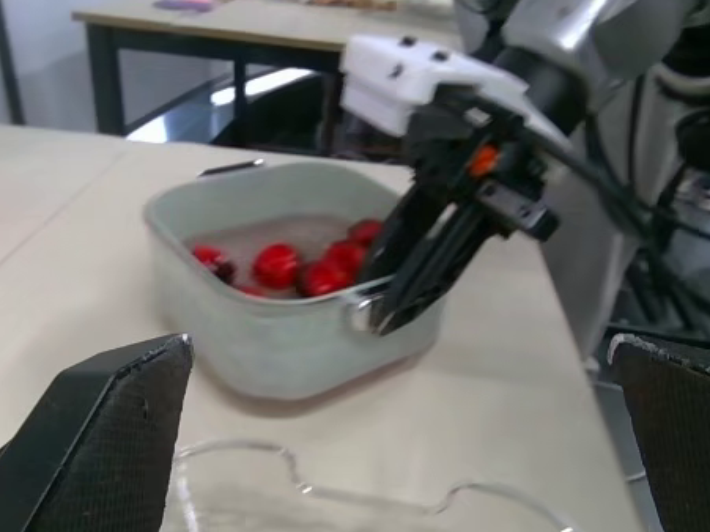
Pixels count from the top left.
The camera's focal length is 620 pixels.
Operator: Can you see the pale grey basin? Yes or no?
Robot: Yes
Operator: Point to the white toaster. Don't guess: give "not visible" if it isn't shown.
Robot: not visible
